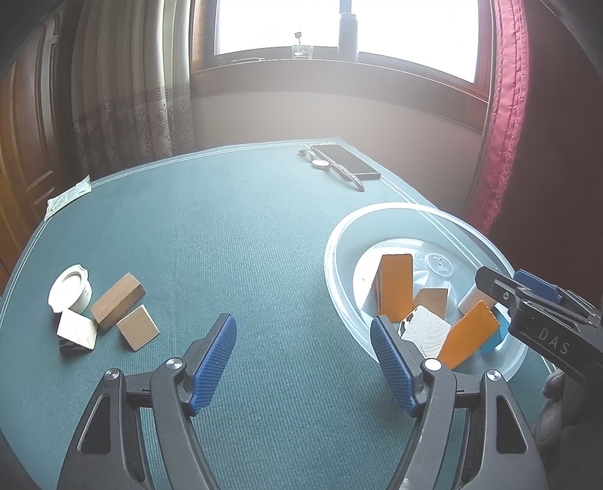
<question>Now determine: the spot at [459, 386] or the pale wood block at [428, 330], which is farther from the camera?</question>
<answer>pale wood block at [428, 330]</answer>
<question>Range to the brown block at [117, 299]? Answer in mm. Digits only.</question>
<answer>158</answer>
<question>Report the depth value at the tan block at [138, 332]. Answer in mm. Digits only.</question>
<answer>146</answer>
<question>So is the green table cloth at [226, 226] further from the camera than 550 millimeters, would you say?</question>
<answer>No</answer>
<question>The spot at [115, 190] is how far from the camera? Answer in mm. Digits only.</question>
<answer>331</answer>
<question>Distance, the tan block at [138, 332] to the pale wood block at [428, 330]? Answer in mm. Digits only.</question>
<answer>217</answer>
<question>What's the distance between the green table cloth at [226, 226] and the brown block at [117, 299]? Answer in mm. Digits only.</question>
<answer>150</answer>
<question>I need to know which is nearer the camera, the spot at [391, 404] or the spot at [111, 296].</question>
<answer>spot at [391, 404]</answer>
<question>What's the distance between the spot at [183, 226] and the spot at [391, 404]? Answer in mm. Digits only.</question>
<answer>285</answer>
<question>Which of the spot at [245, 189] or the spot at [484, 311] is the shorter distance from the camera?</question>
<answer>spot at [484, 311]</answer>
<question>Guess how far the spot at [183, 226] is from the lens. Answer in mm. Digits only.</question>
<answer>260</answer>
